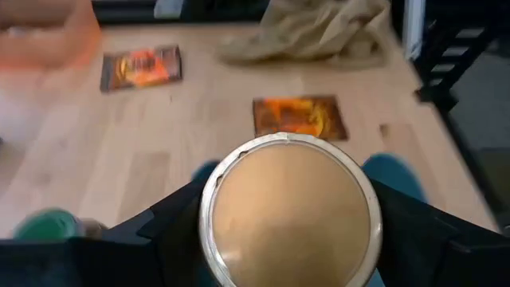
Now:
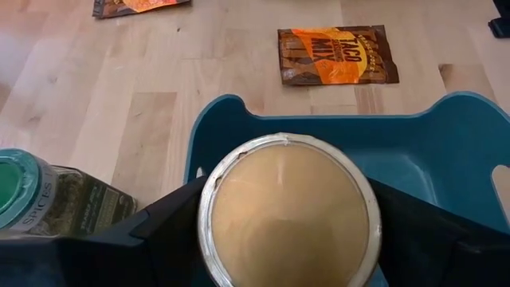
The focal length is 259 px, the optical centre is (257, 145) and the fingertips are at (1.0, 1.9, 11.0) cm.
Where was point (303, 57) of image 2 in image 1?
[273, 121]
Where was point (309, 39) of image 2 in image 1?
[277, 107]
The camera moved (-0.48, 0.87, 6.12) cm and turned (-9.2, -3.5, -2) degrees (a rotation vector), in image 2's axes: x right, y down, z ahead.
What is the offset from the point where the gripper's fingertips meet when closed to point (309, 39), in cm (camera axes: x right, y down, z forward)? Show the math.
Same point in image 1: (277, 107)
Lens distortion: small
With the camera's turn undone = (277, 107) rotated by (9.2, 3.5, 2) degrees = (296, 64)
Parallax in y = 64 - 39 = 25 px
Pixels from centre = 64 - 145 = -81 px
Depth = (focal length * move down - pixels from centre * move ahead) / parallax = (259 * 0.87 - (-81) * 6.12) / 25 = (225.33 - (-495.72)) / 25 = 721.05 / 25 = 28.8 cm
Right of the camera ≈ 5.9 cm
Down from the camera ≈ -11.9 cm
From the fingertips = (right, down, depth) - fingertips = (5.9, -11.9, 28.8) - (1.0, 1.9, 11.0) = (4.9, -13.8, 17.8) cm
Between the fingers? no
